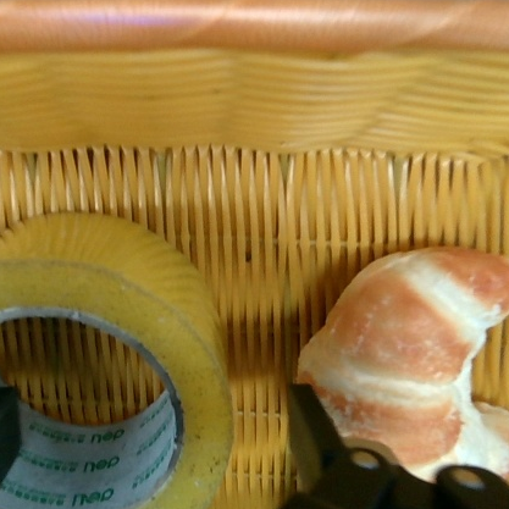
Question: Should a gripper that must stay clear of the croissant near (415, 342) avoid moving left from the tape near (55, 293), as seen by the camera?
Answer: no

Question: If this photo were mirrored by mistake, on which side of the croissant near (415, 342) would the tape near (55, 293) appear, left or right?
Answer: right

